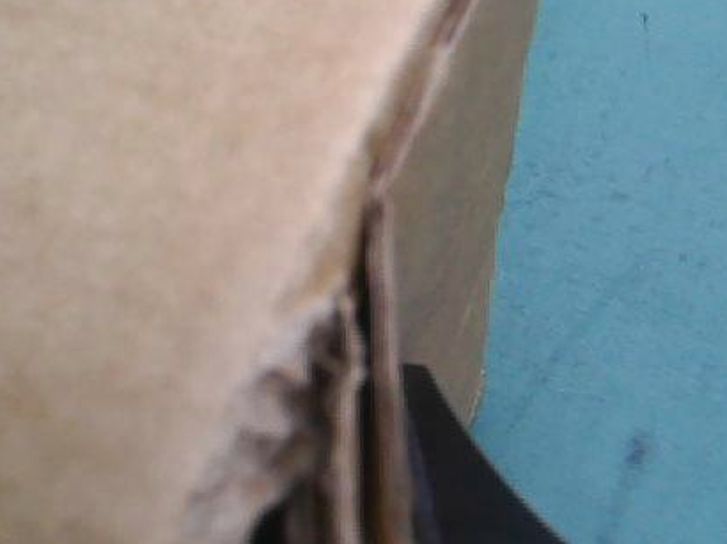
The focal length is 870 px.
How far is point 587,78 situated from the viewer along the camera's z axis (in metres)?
0.285

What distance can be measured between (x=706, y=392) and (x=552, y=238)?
0.195 ft

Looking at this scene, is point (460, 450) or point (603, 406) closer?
point (460, 450)

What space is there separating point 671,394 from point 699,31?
0.407 ft

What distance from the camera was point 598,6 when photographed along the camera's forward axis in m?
0.295

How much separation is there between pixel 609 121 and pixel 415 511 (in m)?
0.220

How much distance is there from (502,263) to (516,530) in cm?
18.6

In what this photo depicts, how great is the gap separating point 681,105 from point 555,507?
13.2cm

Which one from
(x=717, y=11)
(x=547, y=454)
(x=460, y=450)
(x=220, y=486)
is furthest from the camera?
(x=717, y=11)

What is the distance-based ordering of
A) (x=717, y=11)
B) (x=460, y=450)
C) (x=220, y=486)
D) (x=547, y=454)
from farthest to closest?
(x=717, y=11)
(x=547, y=454)
(x=460, y=450)
(x=220, y=486)

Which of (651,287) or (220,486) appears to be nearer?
(220,486)

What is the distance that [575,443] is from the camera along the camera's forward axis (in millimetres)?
243

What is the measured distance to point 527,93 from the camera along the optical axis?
285 mm

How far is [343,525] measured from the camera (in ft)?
0.251

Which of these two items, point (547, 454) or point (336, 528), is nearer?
point (336, 528)

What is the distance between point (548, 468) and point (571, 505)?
0.035 ft

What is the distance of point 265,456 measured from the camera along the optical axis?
0.250 feet

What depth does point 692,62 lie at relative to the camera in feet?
0.932

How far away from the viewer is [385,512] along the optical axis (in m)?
0.080

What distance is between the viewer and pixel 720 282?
10.08 inches

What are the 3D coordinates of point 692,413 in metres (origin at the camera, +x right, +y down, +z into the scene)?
(0.088, 0.038, 0.243)

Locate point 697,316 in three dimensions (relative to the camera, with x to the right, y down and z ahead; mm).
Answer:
(94, 12, 253)

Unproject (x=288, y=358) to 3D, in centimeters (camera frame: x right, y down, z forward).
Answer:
(-0.7, 0.8, 7.8)
